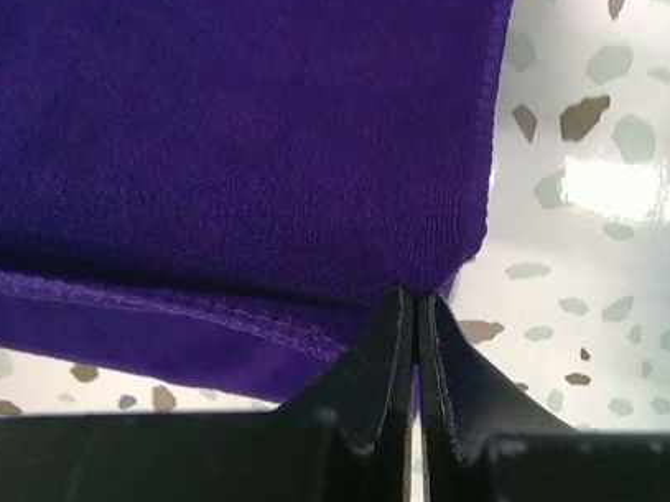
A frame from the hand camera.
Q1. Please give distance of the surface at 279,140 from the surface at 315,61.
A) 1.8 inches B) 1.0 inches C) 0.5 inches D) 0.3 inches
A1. B) 1.0 inches

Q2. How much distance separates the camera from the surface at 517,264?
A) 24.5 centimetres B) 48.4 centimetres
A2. A) 24.5 centimetres

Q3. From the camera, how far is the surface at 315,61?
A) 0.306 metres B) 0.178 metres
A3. B) 0.178 metres

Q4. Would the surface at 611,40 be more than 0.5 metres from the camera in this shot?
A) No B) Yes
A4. A) No

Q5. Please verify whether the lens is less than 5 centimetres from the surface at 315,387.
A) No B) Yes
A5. A) No

